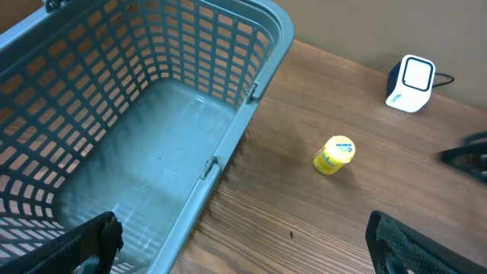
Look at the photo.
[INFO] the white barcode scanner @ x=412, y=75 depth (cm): 62.6
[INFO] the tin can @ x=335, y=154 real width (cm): 5.2
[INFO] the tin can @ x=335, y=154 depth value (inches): 18.8
